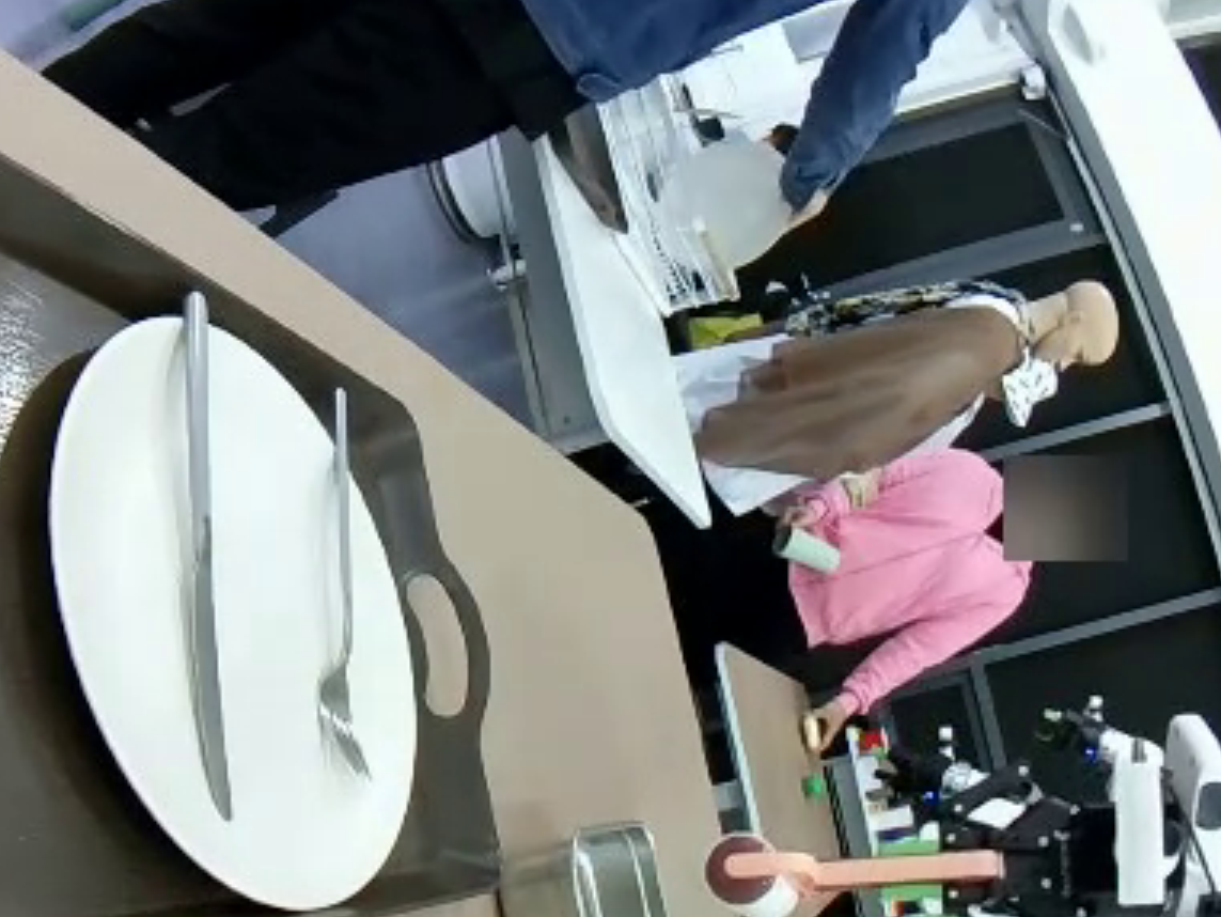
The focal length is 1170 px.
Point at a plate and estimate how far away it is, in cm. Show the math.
Location: (235, 617)
Edge pixels: (121, 335), (345, 898)
Size in the image = √((345 − 121)² + (898 − 335)²) = 606 px
Physical size ≈ 24.9 cm
Depth = focal length × physical size / size in the image = 1170 × 24.9 / 606 = 48.1 cm
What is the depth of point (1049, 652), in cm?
440.6
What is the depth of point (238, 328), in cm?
51.7
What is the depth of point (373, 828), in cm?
52.2
